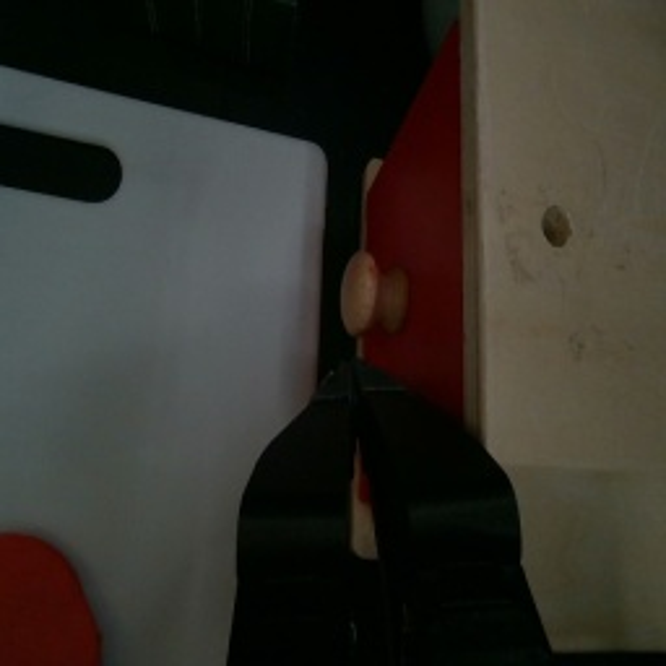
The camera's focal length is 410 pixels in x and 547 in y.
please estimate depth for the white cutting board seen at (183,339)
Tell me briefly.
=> About 7.1 inches.
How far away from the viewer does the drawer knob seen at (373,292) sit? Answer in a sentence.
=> The camera is 5.8 inches from the drawer knob seen at (373,292).
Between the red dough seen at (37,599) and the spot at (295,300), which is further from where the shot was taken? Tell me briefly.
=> The spot at (295,300), I'd say.
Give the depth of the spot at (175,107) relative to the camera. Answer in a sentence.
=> It's 7.9 inches away.
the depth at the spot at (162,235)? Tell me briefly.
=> About 7.3 inches from the camera.
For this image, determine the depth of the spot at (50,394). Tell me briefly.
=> Close to 6.4 inches.
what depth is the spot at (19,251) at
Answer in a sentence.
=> I'd estimate 6.7 inches.
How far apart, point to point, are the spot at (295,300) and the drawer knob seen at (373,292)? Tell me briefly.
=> roughly 2.3 inches
